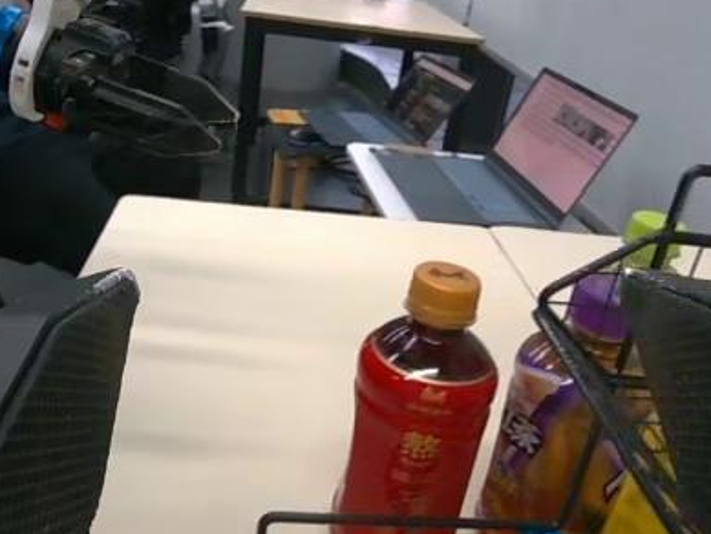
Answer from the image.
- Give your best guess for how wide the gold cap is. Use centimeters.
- About 2.9cm.
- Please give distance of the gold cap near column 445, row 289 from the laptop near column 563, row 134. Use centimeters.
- About 107.4cm.
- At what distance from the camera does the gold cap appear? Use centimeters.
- About 30.1cm.
